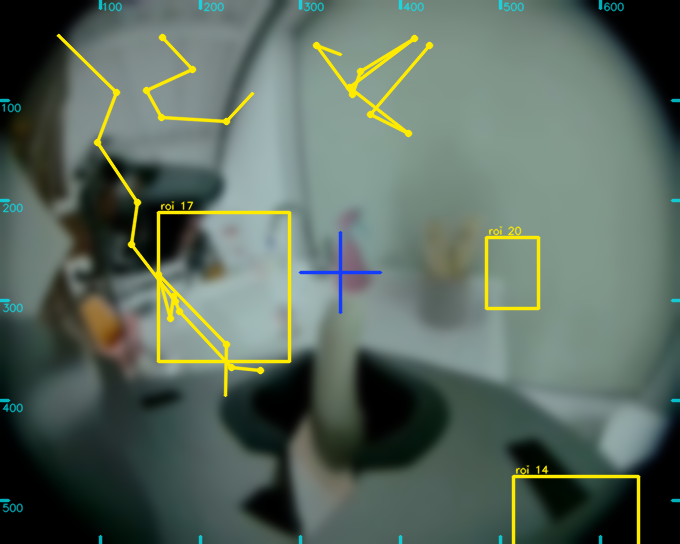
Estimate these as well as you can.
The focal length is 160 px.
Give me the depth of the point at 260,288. 26.7 inches
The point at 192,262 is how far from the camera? 94.9 inches
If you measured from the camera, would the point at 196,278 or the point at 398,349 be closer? The point at 398,349
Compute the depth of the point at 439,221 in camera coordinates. 11.0 inches
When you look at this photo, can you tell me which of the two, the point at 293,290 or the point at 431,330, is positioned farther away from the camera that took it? The point at 293,290
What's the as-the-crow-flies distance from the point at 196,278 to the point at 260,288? 126.8 inches
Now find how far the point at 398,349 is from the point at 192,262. 142.7 inches
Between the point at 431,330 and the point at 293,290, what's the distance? 19.0 inches
